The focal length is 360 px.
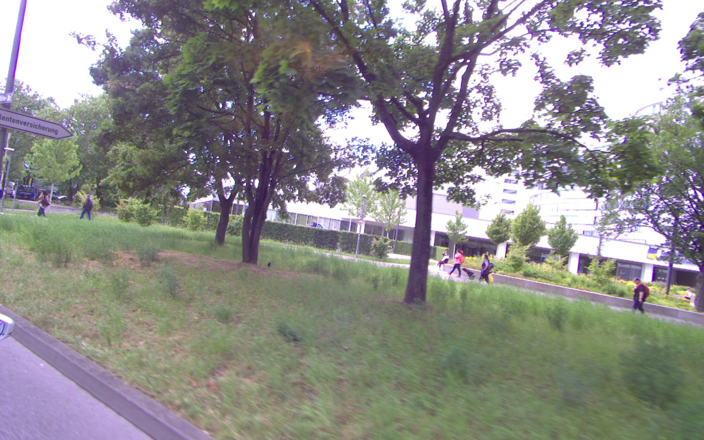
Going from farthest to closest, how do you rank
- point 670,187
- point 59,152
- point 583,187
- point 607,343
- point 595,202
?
point 59,152
point 670,187
point 595,202
point 607,343
point 583,187

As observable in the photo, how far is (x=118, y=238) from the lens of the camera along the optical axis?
10476 mm

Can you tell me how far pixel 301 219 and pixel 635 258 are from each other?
46.2m

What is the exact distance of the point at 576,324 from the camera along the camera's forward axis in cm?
847

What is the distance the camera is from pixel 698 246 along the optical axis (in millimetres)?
16758

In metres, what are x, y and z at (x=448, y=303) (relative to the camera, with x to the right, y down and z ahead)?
(2.12, 1.58, 8.12)

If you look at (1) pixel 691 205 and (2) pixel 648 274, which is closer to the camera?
(1) pixel 691 205

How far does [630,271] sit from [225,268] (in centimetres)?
6495

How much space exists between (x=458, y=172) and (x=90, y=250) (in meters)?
10.3

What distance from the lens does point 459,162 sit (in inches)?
450

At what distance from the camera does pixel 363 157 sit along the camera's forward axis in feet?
37.3

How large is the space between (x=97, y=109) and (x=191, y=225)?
861 inches

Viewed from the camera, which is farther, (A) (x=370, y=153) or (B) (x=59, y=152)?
(B) (x=59, y=152)

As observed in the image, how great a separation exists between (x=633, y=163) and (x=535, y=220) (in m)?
22.2

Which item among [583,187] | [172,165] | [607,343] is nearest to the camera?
[583,187]

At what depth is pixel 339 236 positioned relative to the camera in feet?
90.1

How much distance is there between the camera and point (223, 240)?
16.0 m

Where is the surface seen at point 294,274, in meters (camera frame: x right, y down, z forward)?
(-1.68, 1.23, 10.25)

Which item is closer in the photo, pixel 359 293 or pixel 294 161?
pixel 359 293

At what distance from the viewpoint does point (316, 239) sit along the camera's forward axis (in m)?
27.5

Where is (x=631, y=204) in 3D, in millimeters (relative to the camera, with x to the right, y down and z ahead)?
(13627, -1226, 17763)

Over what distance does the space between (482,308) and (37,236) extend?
10314 millimetres

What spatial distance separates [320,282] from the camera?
8975 millimetres
